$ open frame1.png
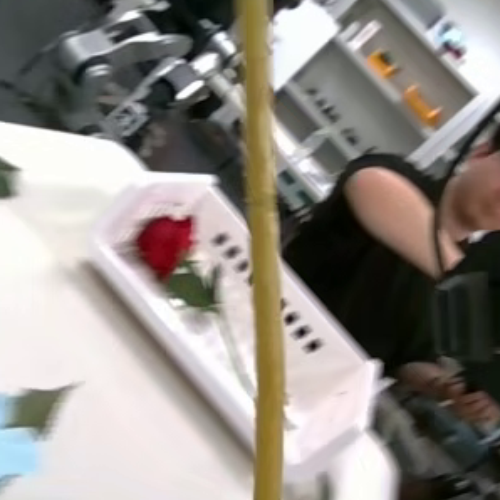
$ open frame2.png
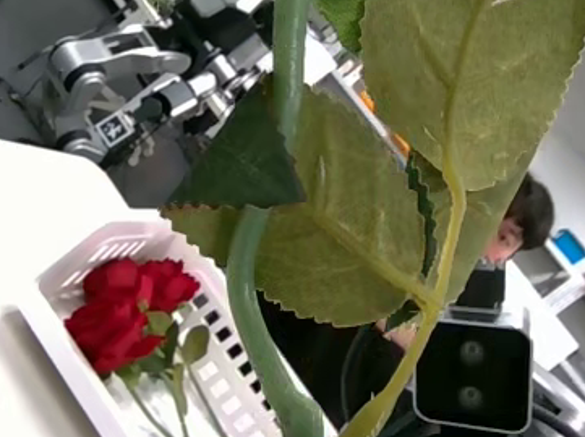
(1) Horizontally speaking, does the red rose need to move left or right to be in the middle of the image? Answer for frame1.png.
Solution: Right
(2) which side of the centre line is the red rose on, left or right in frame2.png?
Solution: Left
